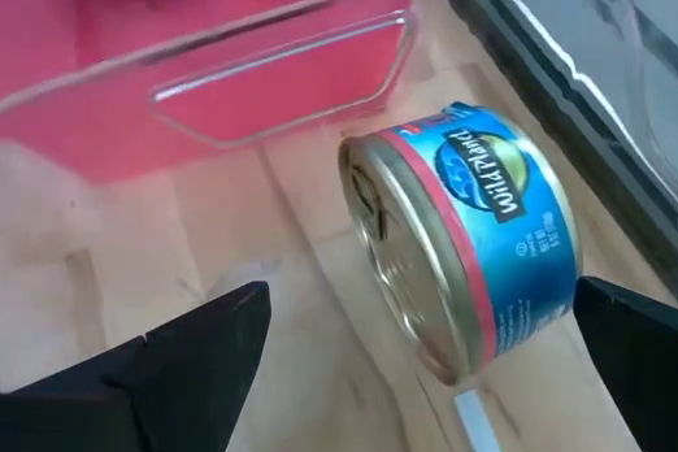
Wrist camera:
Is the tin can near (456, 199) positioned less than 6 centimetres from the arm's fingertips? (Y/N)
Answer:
Y
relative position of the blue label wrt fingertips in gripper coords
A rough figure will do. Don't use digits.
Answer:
Right: one centimetre, up: three centimetres, forward: one centimetre
